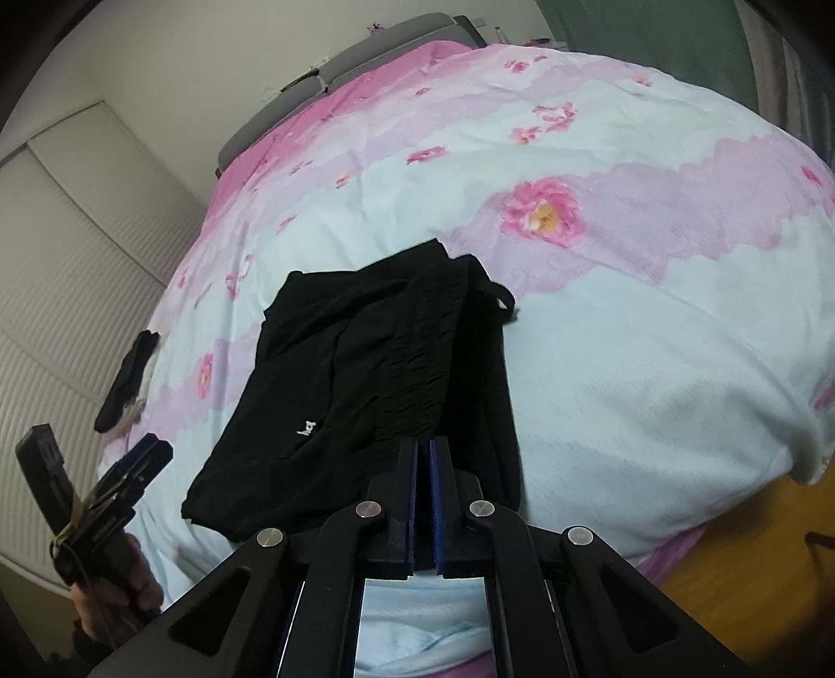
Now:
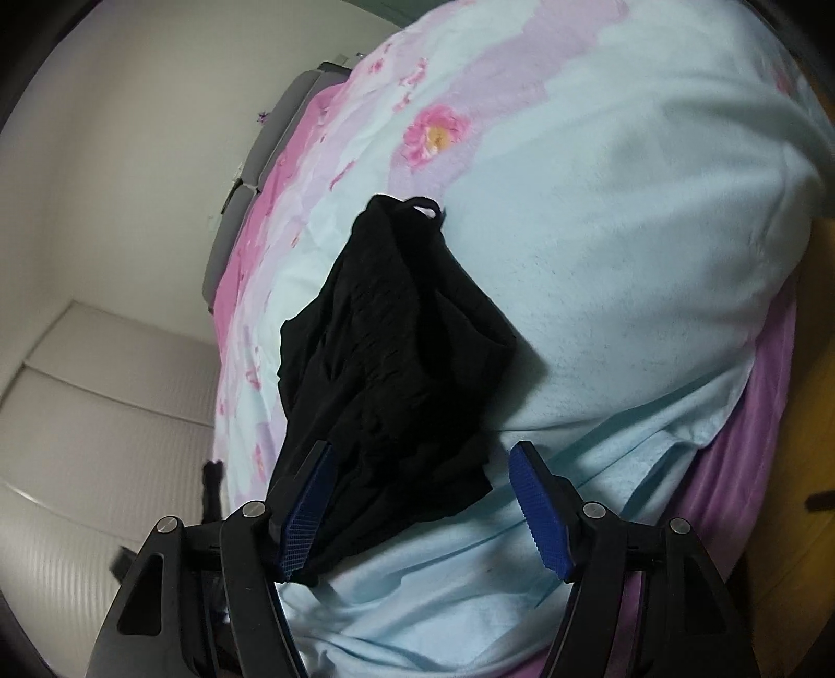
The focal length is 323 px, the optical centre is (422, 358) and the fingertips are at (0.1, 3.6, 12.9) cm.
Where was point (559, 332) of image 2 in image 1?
[551, 507]
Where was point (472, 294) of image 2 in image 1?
[506, 433]
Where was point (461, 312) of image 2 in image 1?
[492, 445]
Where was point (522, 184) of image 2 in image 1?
[596, 365]
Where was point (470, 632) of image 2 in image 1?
[383, 645]
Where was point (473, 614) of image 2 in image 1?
[386, 632]
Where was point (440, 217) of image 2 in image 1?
[509, 315]
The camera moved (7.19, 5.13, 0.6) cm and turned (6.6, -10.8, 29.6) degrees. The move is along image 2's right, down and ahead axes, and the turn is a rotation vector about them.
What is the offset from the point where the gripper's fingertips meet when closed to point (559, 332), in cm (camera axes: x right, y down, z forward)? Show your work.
Same point in image 1: (551, 507)
Lens distortion: too large to triangulate
Estimated depth ≈ 11.2 cm
Right of the camera ≈ 5.1 cm
Down from the camera ≈ -1.0 cm
From the fingertips = (right, down, depth) − fingertips = (5.1, -1.0, 11.2) − (0.1, 3.6, 12.9) = (5.0, -4.6, -1.7) cm
Is that point where the fingertips would close? no
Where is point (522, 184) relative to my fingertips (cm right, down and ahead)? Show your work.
Same point in image 1: (596, 365)
Lens distortion: noticeable, but triangulation still works here
With the camera's turn undone = (596, 365) rotated by (-6.6, 10.8, -29.6) degrees = (667, 290)
Disparity in x = 667 − 522 = 145 px
Pixels from centre = 667 − 422 = 245 px
Depth = (focal length × move right − pixels from centre × move ahead) / disparity = (323 × 7.19 − 245 × 0.6) / 145 = (2322.37 − 147) / 145 = 2175.37 / 145 = 15.0 cm
Right of the camera ≈ 5.4 cm
Down from the camera ≈ -9.4 cm
From the fingertips = (right, down, depth) − fingertips = (5.4, -9.4, 15.0) − (0.1, 3.6, 12.9) = (5.3, -13.0, 2.1) cm
Is that point where the fingertips would close? no
